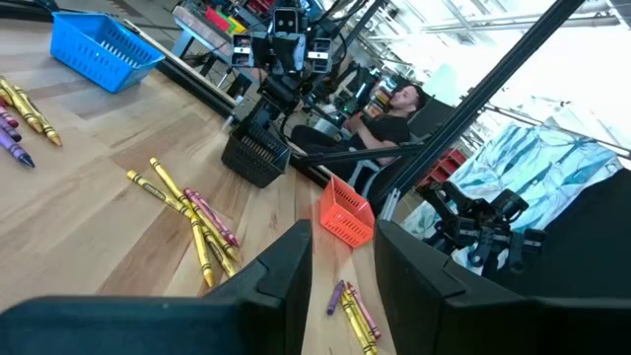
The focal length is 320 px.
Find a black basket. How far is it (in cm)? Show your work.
Position in the image: (254, 156)
Opposite edges: (230, 137), (283, 173)
Span in the image = √((283 - 230)² + (173 - 137)²) = 64 px
Actual span ≈ 10.4 cm
Distance = focal length × actual span / span in the image = 320 × 10.4 / 64 = 52.0 cm
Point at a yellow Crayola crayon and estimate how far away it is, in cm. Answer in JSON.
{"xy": [202, 249], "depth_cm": 34.1}
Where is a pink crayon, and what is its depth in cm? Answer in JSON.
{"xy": [351, 289], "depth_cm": 48.3}
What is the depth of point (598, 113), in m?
2.878
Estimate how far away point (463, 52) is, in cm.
391.8
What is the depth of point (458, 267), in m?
0.070
